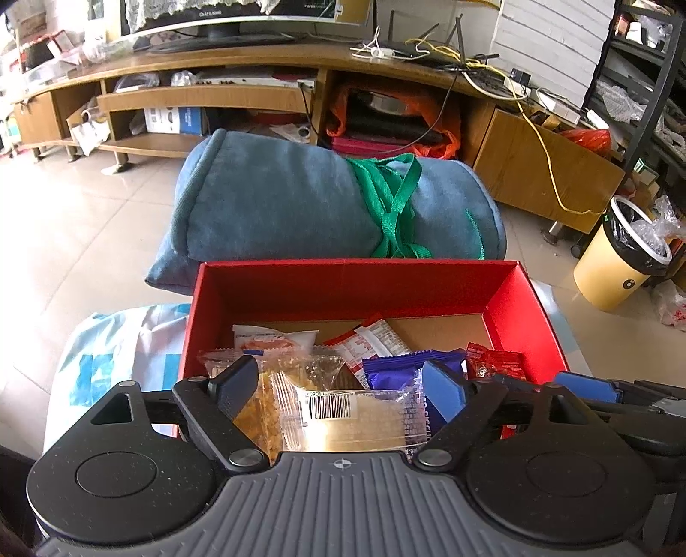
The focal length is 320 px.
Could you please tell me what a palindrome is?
A palindrome is a word or phrase that reads the same forwards and backwards, such as "level".
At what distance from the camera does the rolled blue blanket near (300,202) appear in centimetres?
Looks like 28.5 centimeters.
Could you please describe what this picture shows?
A black gripper is positioned over an open red box of packaged items, with a rolled blue bundle tied with green ribbon behind it and a cluttered wooden TV stand in the background.
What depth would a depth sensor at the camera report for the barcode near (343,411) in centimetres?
It's roughly 16.9 centimeters from the lens.
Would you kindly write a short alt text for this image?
A robot gripper reaches toward wrapped packets in an open box.
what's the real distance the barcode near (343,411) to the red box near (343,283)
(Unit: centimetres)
Straight line: 12.3 centimeters.
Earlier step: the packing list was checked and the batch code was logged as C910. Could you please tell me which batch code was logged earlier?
C910
